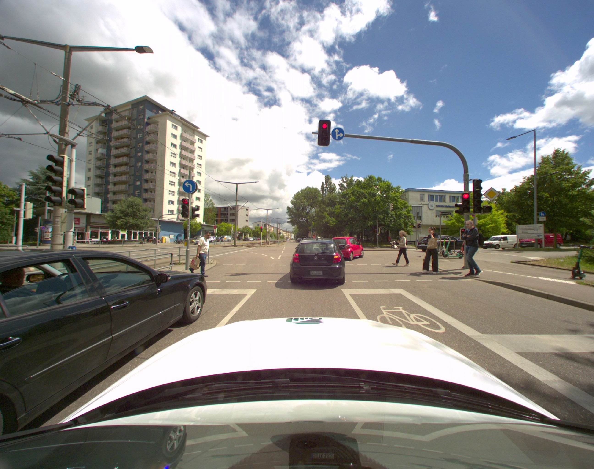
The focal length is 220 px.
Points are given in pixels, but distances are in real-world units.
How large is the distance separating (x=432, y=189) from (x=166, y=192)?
217 feet

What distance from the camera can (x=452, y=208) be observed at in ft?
141

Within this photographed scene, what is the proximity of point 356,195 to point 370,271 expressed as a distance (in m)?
32.4

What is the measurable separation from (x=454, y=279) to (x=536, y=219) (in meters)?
18.6

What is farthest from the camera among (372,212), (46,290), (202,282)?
(372,212)

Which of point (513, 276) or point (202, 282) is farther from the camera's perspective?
point (513, 276)

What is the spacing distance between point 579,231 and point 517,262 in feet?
176

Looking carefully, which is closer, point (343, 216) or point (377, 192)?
point (377, 192)

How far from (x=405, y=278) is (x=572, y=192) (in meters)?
21.7

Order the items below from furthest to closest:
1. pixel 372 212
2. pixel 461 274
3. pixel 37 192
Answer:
1. pixel 37 192
2. pixel 372 212
3. pixel 461 274

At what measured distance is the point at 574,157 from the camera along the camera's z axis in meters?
18.3

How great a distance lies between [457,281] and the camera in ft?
23.1

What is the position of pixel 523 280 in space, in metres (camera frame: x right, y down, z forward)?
(6.72, 1.42, 6.73)

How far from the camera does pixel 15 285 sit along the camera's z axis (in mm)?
1733

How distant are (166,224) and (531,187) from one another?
68563 mm

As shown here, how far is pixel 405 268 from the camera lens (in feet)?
31.7

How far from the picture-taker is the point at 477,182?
8965mm

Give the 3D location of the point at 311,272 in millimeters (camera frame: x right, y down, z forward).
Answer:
(309, 1140, 6500)

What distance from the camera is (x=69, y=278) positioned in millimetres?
2177

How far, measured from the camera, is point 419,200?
4208 cm

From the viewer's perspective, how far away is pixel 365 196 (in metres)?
37.8

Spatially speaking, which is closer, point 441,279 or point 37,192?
point 441,279

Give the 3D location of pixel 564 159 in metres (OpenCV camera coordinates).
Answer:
(22.39, -6.23, 18.92)
